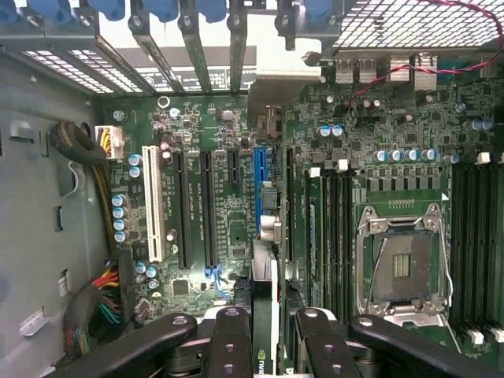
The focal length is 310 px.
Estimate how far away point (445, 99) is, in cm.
24.8
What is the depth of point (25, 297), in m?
0.149
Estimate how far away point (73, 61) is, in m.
0.153
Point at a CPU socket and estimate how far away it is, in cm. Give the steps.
Position in the image: (402, 259)
Edge pixels: (401, 217), (405, 314)
Size in the image = √((405 − 401)² + (314 − 217)²) = 97 px
True size ≈ 8.2 cm
Depth = focal length × true size / size in the image = 310 × 8.2 / 97 = 26.2 cm
